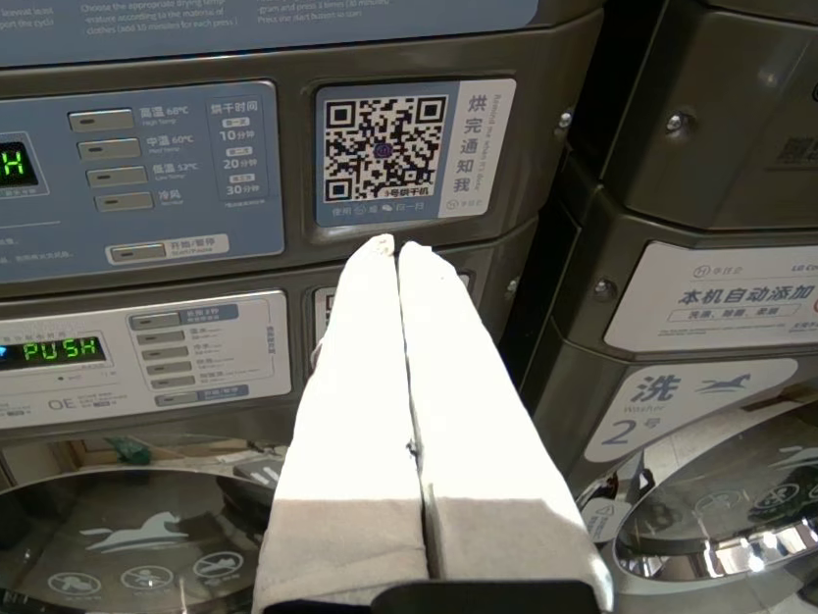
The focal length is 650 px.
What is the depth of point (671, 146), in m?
0.387
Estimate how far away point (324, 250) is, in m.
0.375
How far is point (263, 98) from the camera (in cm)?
29.6
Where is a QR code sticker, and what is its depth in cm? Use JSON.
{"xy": [382, 129], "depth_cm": 32.7}
